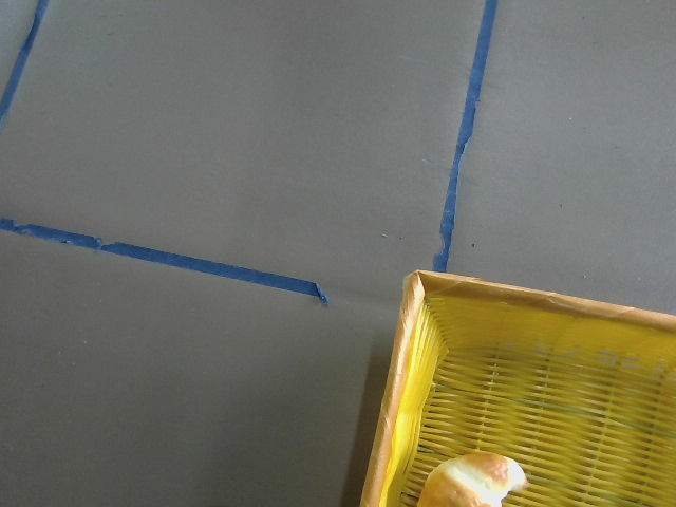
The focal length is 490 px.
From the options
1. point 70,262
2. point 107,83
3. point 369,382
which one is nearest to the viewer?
point 369,382

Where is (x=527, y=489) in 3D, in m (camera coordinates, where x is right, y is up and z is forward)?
(0.125, -0.158, 0.324)

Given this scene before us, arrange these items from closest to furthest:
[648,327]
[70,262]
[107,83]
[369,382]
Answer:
1. [648,327]
2. [369,382]
3. [70,262]
4. [107,83]

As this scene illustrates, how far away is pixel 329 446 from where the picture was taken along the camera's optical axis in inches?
13.80

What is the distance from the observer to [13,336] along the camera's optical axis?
1.270 ft

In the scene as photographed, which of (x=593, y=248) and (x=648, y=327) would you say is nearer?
(x=648, y=327)

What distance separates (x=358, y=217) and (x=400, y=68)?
0.14 meters

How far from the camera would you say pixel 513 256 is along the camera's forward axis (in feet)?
1.21

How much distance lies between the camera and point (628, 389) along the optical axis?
33.5 centimetres

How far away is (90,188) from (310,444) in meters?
0.28

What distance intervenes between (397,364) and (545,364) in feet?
0.40

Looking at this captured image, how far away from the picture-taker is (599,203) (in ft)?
1.23

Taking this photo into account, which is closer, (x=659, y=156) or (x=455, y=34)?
(x=659, y=156)

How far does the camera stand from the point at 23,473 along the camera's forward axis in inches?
14.30

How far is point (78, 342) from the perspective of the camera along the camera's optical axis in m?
0.38

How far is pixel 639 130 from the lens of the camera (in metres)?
0.38

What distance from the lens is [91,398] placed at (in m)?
0.37

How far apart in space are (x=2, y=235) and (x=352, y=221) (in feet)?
0.96

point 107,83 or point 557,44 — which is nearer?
point 557,44

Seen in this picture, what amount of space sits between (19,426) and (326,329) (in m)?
0.25

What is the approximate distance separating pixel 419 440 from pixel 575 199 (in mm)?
216

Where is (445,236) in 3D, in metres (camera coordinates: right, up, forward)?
(0.082, 0.012, 0.377)

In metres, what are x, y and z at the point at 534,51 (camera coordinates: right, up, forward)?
(0.162, 0.166, 0.405)
